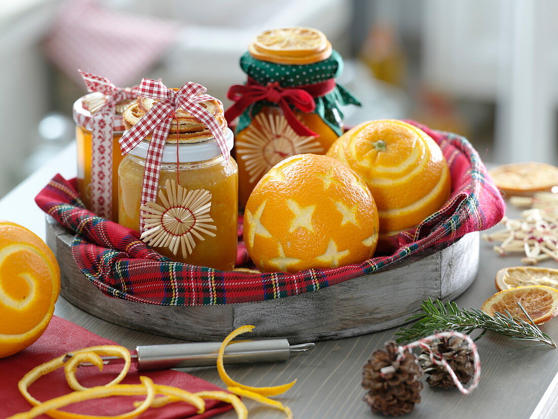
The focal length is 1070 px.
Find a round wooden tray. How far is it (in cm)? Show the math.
Location: (287, 313)
Edge pixels: (63, 296), (468, 286)
Size in the image = √((468 − 63)² + (296 − 286)²) = 405 px
Actual size ≈ 24.1 cm
Depth = focal length × actual size / size in the image = 1070 × 24.1 / 405 = 63.7 cm
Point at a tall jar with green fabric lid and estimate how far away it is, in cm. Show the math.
Location: (285, 101)
Edge pixels: (243, 205), (315, 31)
Size in the image = √((315 − 243)² + (205 − 31)²) = 188 px
Actual size ≈ 13.3 cm
Depth = focal length × actual size / size in the image = 1070 × 13.3 / 188 = 75.7 cm
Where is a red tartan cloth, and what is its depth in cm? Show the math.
Location: (212, 285)
Edge pixels: (78, 265), (503, 208)
Size in the image = √((503 − 78)² + (265 − 208)²) = 429 px
Actual size ≈ 25.8 cm
Depth = focal length × actual size / size in the image = 1070 × 25.8 / 429 = 64.3 cm
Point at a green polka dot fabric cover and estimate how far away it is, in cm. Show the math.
Location: (300, 79)
Edge pixels: (243, 70), (357, 99)
Size in the image = √((357 − 243)² + (99 − 70)²) = 118 px
Actual size ≈ 8.3 cm
Depth = focal length × actual size / size in the image = 1070 × 8.3 / 118 = 75.3 cm
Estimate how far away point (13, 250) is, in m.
0.590
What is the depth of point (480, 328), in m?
0.649
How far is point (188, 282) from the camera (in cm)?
61.7
